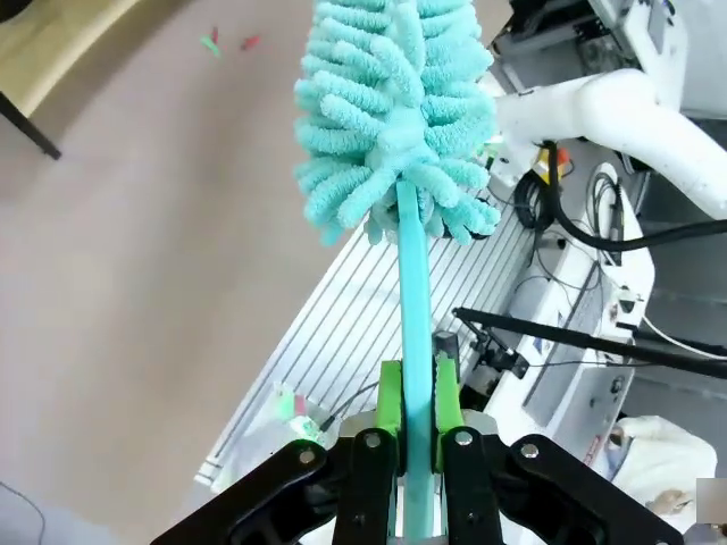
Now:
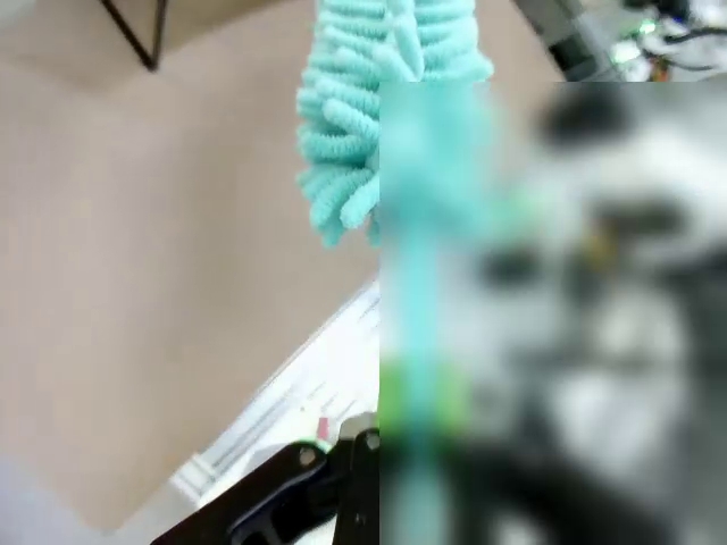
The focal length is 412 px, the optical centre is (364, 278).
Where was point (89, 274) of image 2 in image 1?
[73, 364]
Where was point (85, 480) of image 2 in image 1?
[126, 511]
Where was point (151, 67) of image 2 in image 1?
[55, 154]
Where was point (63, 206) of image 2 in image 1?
[29, 316]
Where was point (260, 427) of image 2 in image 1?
[250, 416]
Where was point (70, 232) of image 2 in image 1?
[44, 336]
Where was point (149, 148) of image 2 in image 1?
[80, 238]
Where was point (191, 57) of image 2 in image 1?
[89, 127]
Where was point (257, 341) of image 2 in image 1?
[225, 373]
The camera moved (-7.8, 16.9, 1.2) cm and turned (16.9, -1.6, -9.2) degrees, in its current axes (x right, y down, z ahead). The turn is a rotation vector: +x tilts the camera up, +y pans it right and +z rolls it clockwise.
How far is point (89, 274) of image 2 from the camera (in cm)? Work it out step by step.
Same point in image 1: (73, 364)
Lens distortion: too large to triangulate
Depth ≈ 36.7 cm
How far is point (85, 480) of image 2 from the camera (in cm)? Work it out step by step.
Same point in image 1: (126, 511)
Lens distortion: too large to triangulate
Depth ≈ 34.0 cm
